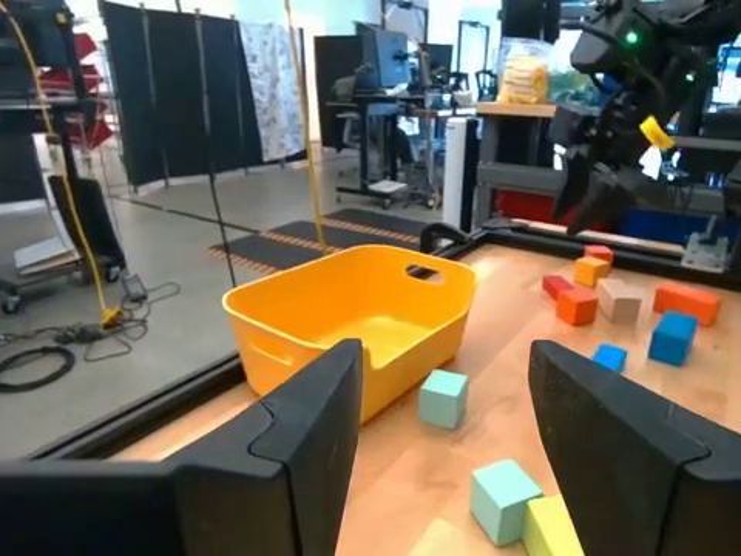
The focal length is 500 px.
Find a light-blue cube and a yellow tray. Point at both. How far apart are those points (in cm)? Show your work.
Light-blue cube: pixel (504, 487), depth ≈ 28.3 cm
Yellow tray: pixel (349, 295), depth ≈ 51.8 cm
Gap across the image ≈ 15.1 cm
Depth gap = 51.8 - 28.3 = 23.5 cm
Total distance = sqrt(gap across the image^2 + depth gap^2) = sqrt(15.1^2 + 23.5^2) = 27.9 cm
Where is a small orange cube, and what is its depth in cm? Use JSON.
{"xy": [599, 252], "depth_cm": 69.2}
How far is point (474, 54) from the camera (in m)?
4.971
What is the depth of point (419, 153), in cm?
486.8
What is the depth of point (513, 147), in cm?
251.1
